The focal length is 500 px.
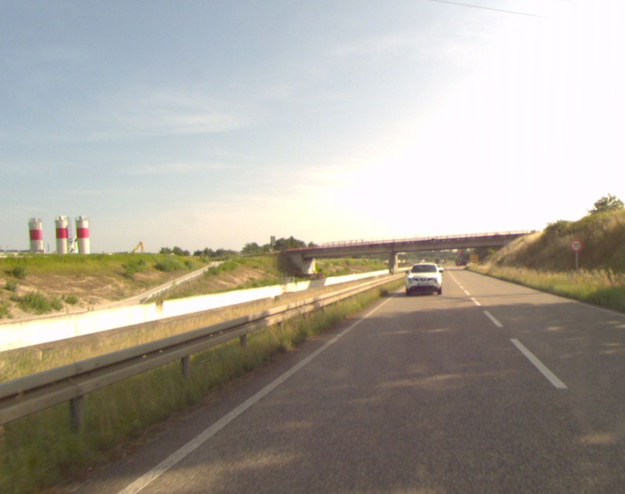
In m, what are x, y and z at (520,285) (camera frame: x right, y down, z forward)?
(13.04, 2.35, 28.82)

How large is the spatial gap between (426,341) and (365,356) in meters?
1.71

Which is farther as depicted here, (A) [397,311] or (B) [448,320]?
(A) [397,311]

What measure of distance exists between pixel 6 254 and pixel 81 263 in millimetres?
12123

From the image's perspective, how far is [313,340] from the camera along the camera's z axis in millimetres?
11359

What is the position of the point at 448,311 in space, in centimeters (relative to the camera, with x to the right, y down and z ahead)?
(460, 213, 1593)

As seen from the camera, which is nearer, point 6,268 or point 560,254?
point 560,254

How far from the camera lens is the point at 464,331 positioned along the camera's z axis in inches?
439

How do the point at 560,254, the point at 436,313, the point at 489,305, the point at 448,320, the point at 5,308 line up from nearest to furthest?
the point at 448,320 → the point at 436,313 → the point at 489,305 → the point at 560,254 → the point at 5,308

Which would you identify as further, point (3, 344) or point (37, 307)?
point (37, 307)

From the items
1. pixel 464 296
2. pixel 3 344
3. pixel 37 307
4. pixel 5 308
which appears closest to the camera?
pixel 464 296

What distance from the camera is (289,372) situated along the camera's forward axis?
831 cm

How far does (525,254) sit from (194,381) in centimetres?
5916

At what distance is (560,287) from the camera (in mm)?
20729

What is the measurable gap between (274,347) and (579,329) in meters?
6.73

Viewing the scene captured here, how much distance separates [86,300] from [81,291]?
154 inches

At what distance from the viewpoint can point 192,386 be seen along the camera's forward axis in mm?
6942

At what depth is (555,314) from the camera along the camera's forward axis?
13352 millimetres

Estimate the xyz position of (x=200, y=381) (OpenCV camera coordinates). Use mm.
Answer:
(-1437, 1896, 7536)

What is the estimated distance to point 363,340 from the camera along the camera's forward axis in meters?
11.1

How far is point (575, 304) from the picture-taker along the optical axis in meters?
15.9

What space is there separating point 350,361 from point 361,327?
4739 millimetres

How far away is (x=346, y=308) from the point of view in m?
15.2
